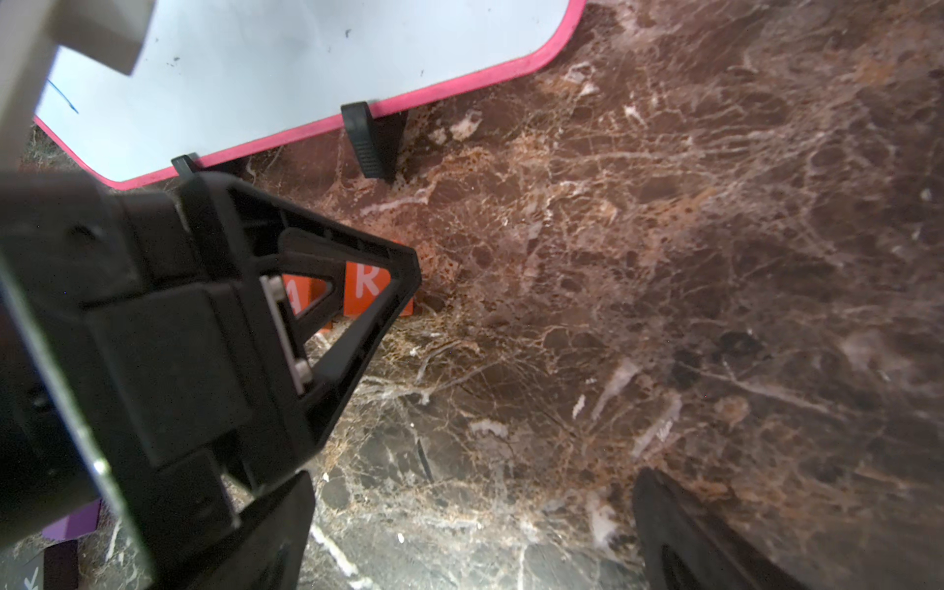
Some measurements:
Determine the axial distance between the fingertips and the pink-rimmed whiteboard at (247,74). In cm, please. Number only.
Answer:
13.1
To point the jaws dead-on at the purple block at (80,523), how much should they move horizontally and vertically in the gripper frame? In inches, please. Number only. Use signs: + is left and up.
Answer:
(10.0, -5.0)
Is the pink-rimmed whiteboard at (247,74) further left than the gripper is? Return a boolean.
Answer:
True
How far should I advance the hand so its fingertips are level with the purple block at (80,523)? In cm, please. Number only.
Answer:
6.8
